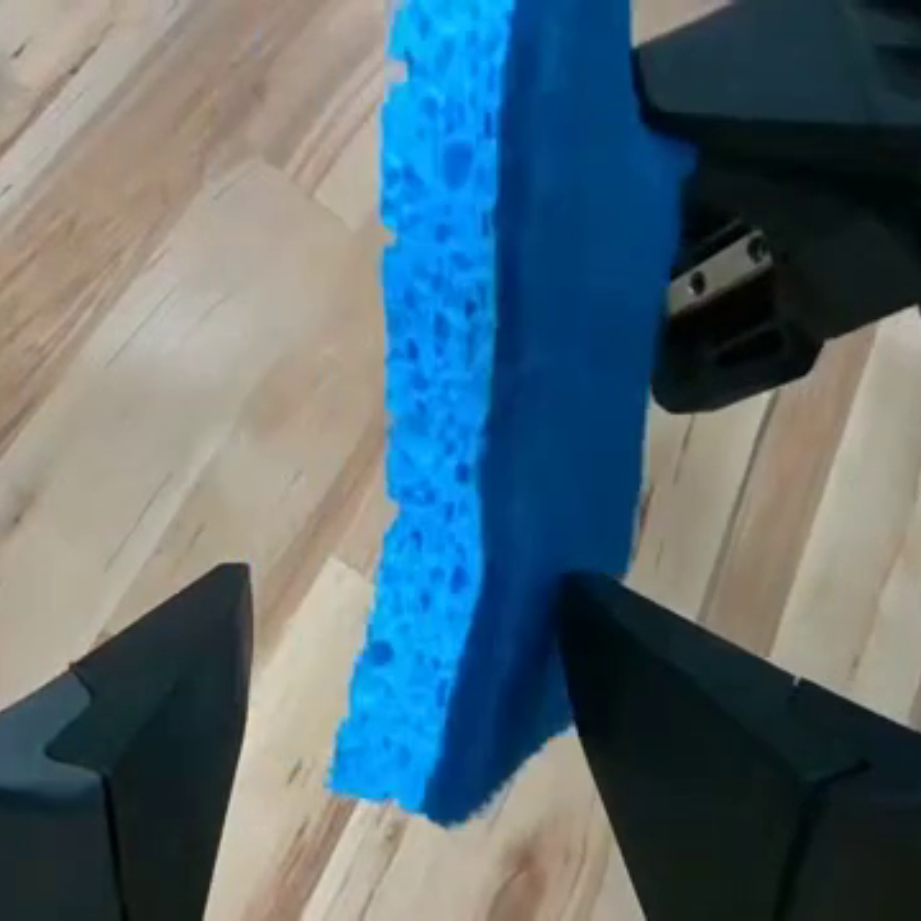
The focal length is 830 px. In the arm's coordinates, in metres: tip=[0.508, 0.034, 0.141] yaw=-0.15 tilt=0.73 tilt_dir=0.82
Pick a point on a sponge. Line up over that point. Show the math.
Sponge: at (510, 385)
Going straight down, the gripper lands at: (425, 612)
Offset right in the picture: about -0.002 m
Offset up in the picture: about 0.024 m
Picture right, in the arm's axes = (cos(yaw), sin(yaw)) = (cos(-0.15), sin(-0.15)) = (0.989, -0.149)
Picture up, in the arm's axes = (-sin(yaw), cos(yaw)) = (0.149, 0.989)
Move = offset right * picture right + offset up * picture up = -0.002 * (0.989, -0.149) + 0.024 * (0.149, 0.989) = (0.002, 0.024) m
Goal = tip + move = (0.508, 0.034) + (0.002, 0.024) = (0.510, 0.058) m
Distance to move = sqrt(0.002^2 + 0.024^2) = 0.024 m
Lined up already (within 0.02 m)? 0.024 >= 0.02, so no
